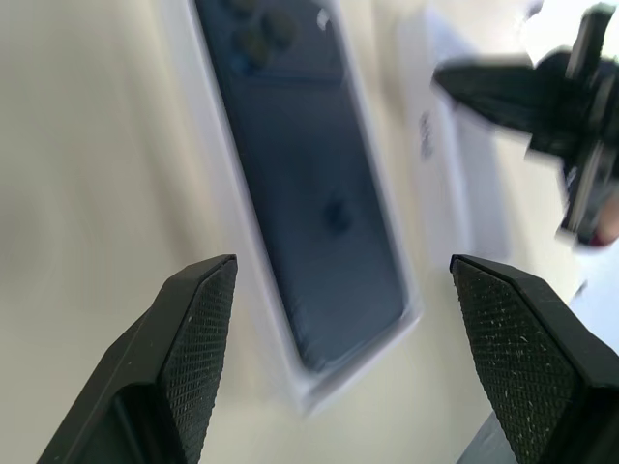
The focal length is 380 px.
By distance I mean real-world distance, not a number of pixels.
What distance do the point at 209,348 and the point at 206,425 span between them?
0.050ft

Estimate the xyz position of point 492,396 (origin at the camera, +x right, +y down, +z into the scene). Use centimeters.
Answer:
(3.9, 3.5, 8.1)

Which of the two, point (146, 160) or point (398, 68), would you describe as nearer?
point (146, 160)

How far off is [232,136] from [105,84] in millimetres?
46

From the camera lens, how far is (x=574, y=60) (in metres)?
0.190

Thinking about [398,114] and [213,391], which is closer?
[213,391]

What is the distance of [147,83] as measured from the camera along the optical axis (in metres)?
0.141

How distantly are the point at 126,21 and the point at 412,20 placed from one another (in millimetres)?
222

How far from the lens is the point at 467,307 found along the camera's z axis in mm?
95

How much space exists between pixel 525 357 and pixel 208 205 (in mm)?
118

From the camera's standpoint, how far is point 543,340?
64mm

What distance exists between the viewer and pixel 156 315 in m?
0.068

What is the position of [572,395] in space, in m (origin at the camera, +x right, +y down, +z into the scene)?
(0.040, 0.025, 0.057)

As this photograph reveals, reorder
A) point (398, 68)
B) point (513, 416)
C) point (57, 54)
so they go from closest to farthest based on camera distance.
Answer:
point (513, 416)
point (57, 54)
point (398, 68)

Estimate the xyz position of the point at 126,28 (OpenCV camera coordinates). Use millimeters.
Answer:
(-68, -76, 139)

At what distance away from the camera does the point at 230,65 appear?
14.4 centimetres

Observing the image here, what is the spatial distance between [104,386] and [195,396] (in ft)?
0.056

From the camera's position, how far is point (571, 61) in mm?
192

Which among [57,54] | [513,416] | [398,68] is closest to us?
[513,416]

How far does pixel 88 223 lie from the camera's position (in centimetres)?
12.1

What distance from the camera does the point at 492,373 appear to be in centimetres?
8.0

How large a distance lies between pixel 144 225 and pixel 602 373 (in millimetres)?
130

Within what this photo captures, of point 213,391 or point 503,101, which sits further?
point 503,101
